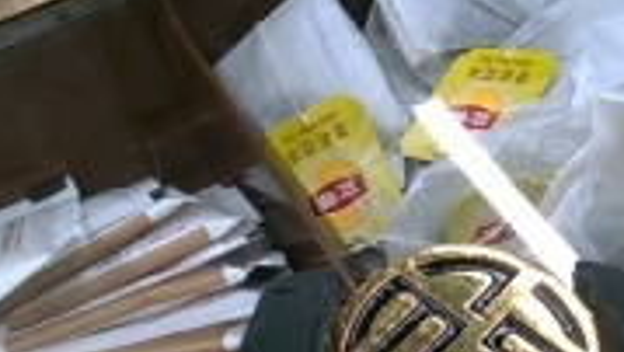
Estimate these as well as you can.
Of pixel 127,113 and pixel 604,332, the shallower in depth is pixel 604,332.
Of pixel 496,85 and pixel 503,294, the shallower in depth is pixel 503,294.
From the viewpoint of this photo, pixel 169,193 is 6.9in away.
Pixel 148,245 lies at roughly 6.2in from the camera.
The distance between the camera and pixel 280,99 comes out to 7.0in.
